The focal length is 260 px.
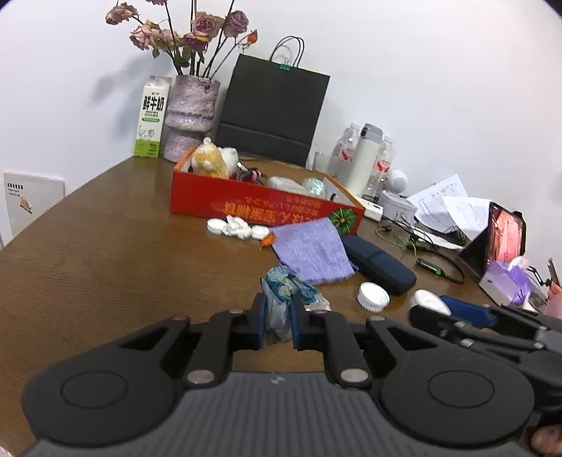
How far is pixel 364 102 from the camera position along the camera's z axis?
2.352 ft

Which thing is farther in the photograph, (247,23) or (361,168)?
(361,168)

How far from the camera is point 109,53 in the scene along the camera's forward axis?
1.805ft

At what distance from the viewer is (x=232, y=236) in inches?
14.82

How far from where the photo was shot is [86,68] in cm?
55.4

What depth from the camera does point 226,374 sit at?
6.1cm

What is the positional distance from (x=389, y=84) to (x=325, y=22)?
285 millimetres

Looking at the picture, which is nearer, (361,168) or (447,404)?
(447,404)

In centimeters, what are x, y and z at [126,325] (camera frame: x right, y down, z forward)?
(-13.2, 7.9, 19.2)

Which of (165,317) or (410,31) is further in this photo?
(410,31)

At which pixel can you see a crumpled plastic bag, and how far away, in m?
(281, 298), 0.140 m

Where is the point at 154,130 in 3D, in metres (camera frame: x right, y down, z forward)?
(-0.335, -0.279, 0.613)

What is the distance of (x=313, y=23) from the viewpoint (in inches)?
23.11

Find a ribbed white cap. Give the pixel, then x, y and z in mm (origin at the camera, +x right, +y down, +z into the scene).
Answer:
[373,297], at (117, 77, 302)

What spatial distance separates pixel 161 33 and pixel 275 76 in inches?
12.61

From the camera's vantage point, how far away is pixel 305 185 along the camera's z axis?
0.578 meters

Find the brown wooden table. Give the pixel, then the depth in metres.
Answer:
[105,253], 0.263 metres

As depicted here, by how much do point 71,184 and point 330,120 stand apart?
0.926 m

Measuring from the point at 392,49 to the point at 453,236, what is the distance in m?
0.639

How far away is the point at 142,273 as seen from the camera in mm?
256
